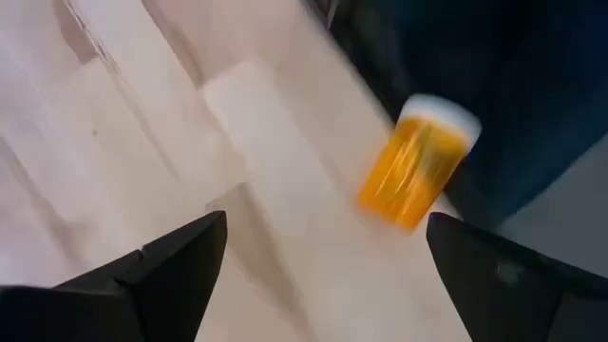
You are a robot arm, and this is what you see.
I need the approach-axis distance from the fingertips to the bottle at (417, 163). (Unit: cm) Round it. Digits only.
8
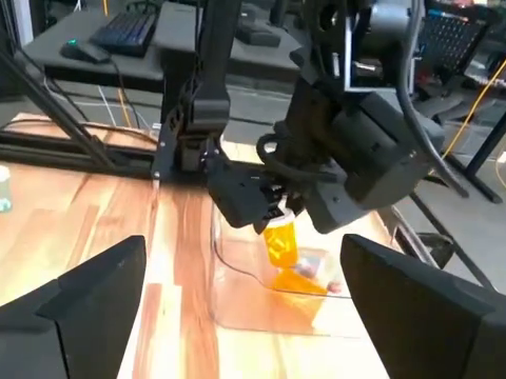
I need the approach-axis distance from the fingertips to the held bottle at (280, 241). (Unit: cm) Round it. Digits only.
27
